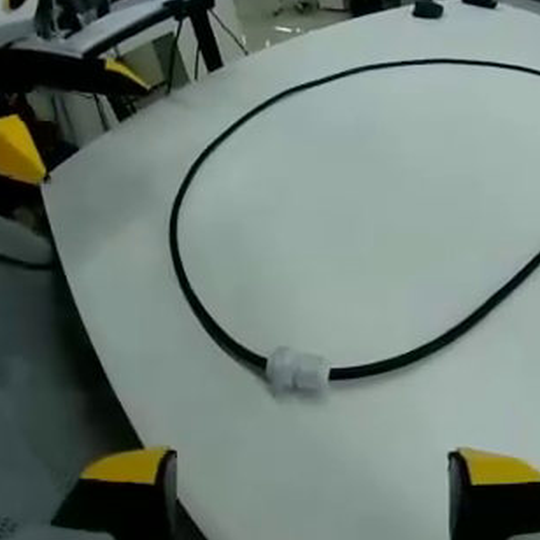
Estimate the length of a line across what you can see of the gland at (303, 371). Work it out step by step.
Real span: about 3.4 cm
Opposite edges: (265, 371), (328, 371)
Span in the image = 328 - 265 = 63 px
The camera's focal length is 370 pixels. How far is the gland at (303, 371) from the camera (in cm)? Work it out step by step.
Depth = focal length * real span / span in the image = 370 * 3.4 / 63 = 20.0 cm
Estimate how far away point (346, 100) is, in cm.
37.9
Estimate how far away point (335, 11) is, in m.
3.241
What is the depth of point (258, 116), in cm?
38.1
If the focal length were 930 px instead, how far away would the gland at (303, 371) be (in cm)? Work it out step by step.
Depth = focal length * real span / span in the image = 930 * 3.4 / 63 = 50.2 cm
